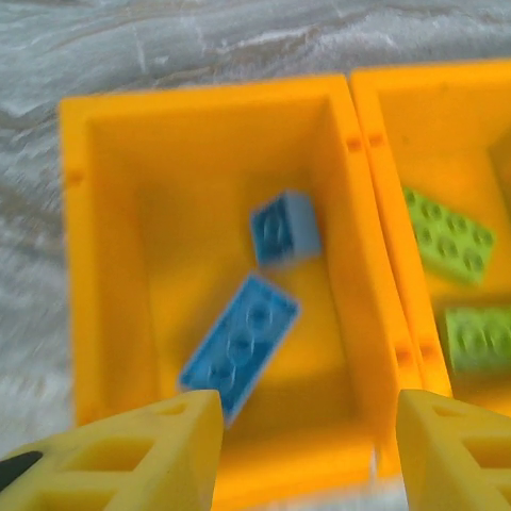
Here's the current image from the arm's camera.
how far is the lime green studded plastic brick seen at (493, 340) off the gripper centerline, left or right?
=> Roughly 102mm to the right for the lime green studded plastic brick seen at (493, 340).
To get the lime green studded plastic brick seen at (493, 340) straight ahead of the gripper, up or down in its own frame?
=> In the gripper's own frame, the vertical direction toward the lime green studded plastic brick seen at (493, 340) is down.
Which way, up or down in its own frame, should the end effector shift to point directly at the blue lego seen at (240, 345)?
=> To aim directly at the blue lego seen at (240, 345), the end effector must shift, in its own frame, down.
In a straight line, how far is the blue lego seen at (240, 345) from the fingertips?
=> About 113mm.
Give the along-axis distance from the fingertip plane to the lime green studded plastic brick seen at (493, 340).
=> Around 118mm to go.
